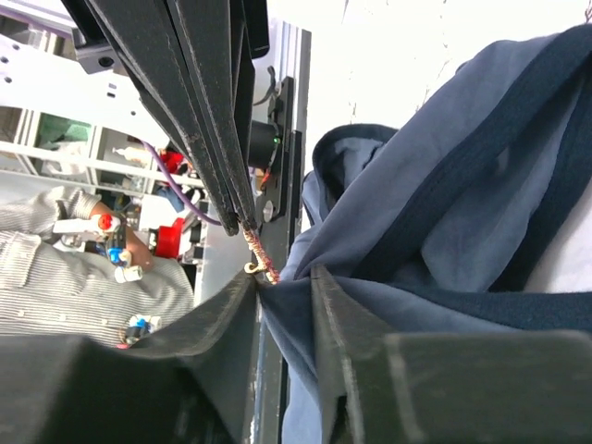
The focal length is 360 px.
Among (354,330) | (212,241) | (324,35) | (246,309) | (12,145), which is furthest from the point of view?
(12,145)

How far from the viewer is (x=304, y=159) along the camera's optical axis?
433mm

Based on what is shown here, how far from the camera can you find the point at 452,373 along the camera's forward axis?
0.105ft

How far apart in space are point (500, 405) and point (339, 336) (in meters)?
0.047

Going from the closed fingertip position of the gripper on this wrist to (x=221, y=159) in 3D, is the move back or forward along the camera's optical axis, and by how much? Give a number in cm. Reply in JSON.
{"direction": "back", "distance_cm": 2.9}

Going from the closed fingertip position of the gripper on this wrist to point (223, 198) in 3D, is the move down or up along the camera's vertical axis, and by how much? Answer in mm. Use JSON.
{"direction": "up", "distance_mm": 28}

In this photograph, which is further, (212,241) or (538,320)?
(212,241)

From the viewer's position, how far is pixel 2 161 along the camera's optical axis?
6.632 feet

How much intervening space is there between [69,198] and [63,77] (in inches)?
31.51

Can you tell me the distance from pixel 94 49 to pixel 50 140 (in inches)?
90.26

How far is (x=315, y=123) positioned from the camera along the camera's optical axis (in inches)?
16.23

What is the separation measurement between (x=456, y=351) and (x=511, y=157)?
6.16 inches

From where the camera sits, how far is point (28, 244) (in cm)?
93.3

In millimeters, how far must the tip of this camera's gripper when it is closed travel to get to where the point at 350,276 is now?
28

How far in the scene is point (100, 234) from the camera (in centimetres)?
103.9

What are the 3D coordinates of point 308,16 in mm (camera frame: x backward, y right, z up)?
(-380, 10, 219)

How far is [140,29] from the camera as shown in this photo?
0.329ft

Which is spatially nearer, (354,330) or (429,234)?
(354,330)

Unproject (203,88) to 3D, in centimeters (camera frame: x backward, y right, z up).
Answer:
(-11.0, -2.9, 4.1)

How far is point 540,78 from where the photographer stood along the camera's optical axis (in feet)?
0.491

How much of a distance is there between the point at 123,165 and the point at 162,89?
213.3 centimetres

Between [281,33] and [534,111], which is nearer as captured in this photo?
[534,111]

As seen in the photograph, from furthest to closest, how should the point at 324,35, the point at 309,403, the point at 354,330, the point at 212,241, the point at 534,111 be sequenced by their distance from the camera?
1. the point at 212,241
2. the point at 324,35
3. the point at 309,403
4. the point at 534,111
5. the point at 354,330

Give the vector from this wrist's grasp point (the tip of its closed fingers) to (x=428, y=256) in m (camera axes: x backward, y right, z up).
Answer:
(-0.008, 0.062, 0.005)

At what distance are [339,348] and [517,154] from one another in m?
0.141

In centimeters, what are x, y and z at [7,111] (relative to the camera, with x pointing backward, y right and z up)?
(-189.6, -153.6, 59.4)

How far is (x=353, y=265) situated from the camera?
0.502ft
